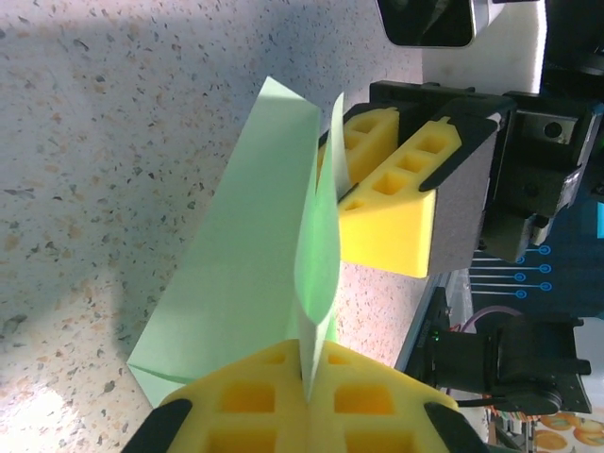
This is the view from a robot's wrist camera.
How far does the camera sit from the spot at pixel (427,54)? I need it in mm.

163 millimeters.

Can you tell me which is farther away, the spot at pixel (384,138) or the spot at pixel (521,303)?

The spot at pixel (521,303).

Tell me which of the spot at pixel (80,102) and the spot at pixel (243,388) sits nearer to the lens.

The spot at pixel (243,388).

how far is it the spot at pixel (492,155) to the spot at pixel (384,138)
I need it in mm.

40 millimeters.

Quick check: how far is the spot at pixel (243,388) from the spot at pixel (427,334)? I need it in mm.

389 millimeters.

